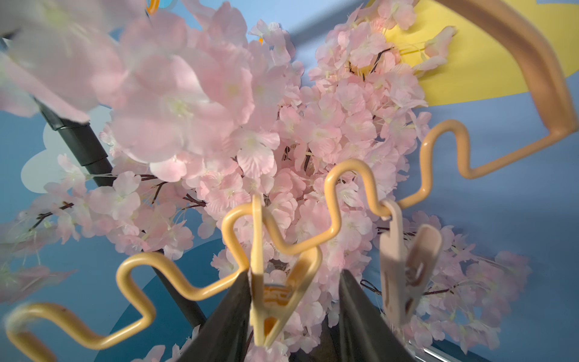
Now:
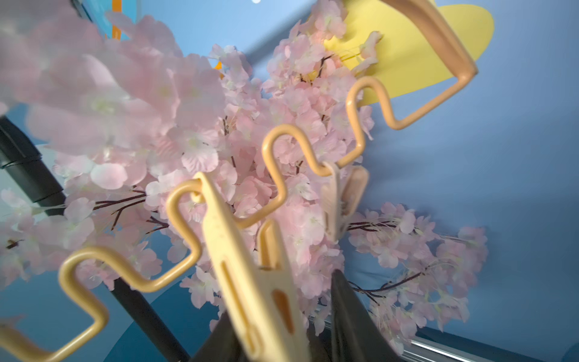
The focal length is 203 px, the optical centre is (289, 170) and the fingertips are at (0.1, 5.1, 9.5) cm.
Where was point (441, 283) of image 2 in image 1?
[467, 303]
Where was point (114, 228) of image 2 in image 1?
[154, 202]
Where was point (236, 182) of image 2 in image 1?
[275, 174]
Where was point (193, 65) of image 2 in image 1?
[263, 60]
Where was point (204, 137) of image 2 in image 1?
[263, 139]
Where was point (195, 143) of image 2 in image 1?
[253, 143]
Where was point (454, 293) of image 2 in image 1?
[483, 318]
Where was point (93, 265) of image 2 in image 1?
[136, 235]
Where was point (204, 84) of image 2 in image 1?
[270, 81]
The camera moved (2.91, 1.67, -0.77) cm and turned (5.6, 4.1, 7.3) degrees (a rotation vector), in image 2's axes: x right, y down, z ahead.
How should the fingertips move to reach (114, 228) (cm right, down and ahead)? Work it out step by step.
In image 1: (154, 202)
Lens distortion: small
Without the rotation = (154, 202) rotated by (-5.6, -4.1, -7.3) degrees = (135, 244)
Parallax in x = 135 - 114 = 21 px
Pixels from centre = 135 - 289 = -154 px
Depth = (focal length · move right - pixels from centre · move ahead) / parallax = (203 · 2.91 - (-154) · (-0.77)) / 21 = (590.73 - 118.58) / 21 = 472.15 / 21 = 22.5 cm
Right of the camera ≈ -19.6 cm
Down from the camera ≈ 6.1 cm
From the fingertips = (right, down, depth) - fingertips = (-19.6, 6.1, 22.5) - (0.1, 5.1, 9.5) = (-19.7, 1.0, 13.0) cm
Between the fingers? no
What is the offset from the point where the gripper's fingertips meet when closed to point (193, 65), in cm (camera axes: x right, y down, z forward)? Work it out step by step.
In image 1: (263, 60)
Lens distortion: small
Without the rotation = (263, 60) rotated by (-5.6, -4.1, -7.3) degrees = (237, 88)
Parallax in x = 237 - 193 = 44 px
Pixels from centre = 237 - 289 = -52 px
Depth = (focal length · move right - pixels from centre · move ahead) / parallax = (203 · 2.91 - (-52) · (-0.77)) / 44 = (590.73 - 40.04) / 44 = 550.69 / 44 = 12.5 cm
Right of the camera ≈ -6.0 cm
Down from the camera ≈ -6.0 cm
From the fingertips = (right, down, depth) - fingertips = (-6.0, -6.0, 12.5) - (0.1, 5.1, 9.5) = (-6.1, -11.1, 3.0) cm
Between the fingers? no
